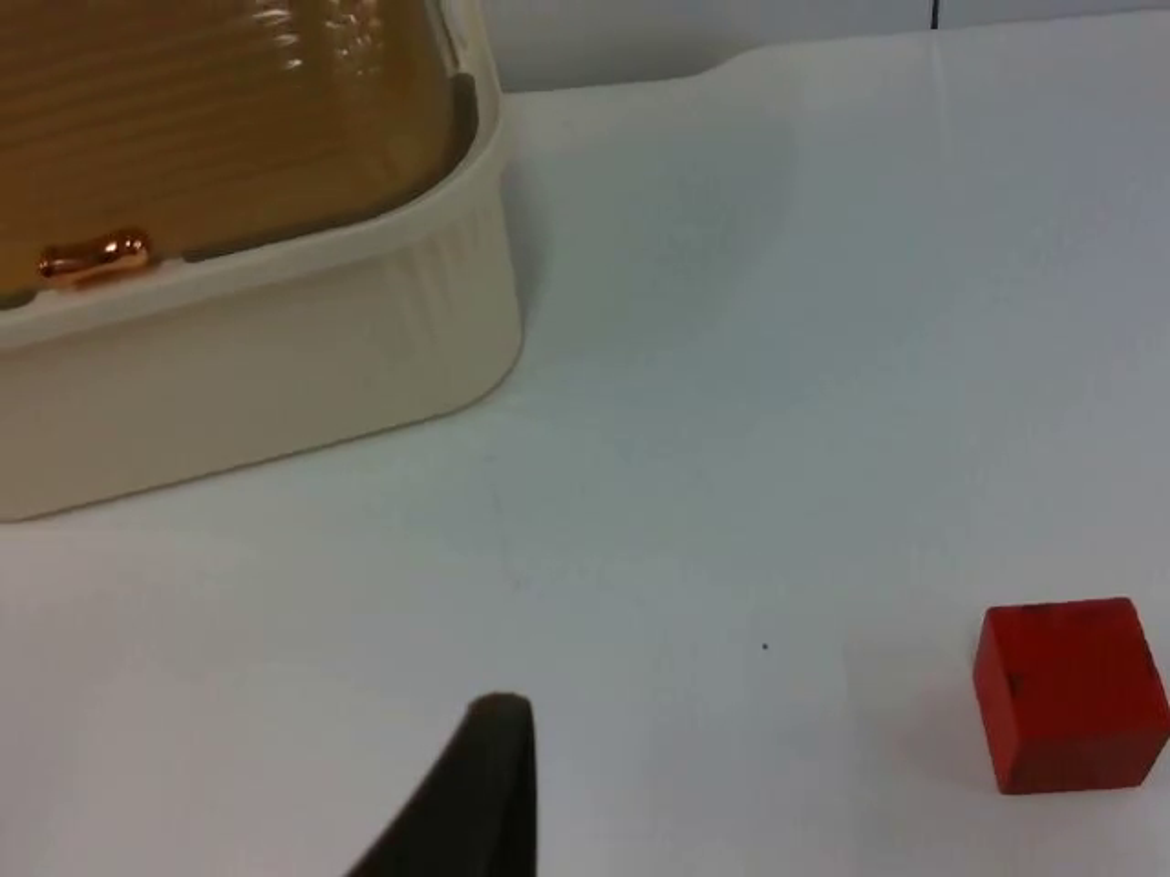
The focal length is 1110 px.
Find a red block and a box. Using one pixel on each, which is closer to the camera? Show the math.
Red block: pixel (1070, 695), depth ~ 37.1 cm
Box: pixel (258, 391), depth ~ 51.4 cm
Depths: 37.1 < 51.4
Closer: red block
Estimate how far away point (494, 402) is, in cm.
56.3
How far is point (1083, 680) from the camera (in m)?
0.37
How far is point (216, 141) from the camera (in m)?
0.43
